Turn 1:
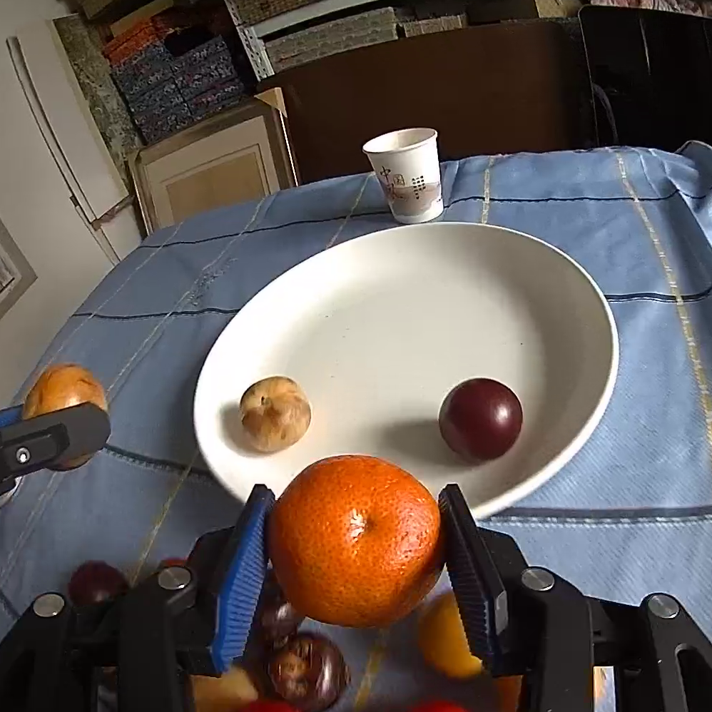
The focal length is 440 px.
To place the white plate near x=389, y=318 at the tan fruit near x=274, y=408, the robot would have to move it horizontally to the left in the image.
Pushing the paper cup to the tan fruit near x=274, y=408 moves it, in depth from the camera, closer
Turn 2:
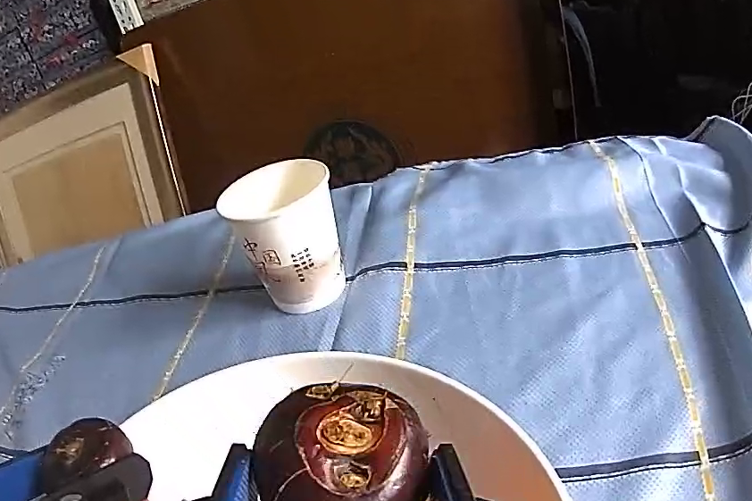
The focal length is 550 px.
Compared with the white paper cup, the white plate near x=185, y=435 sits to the left in the photo.
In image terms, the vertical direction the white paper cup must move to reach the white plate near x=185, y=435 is down.
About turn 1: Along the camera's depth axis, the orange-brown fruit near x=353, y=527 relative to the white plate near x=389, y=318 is closer.
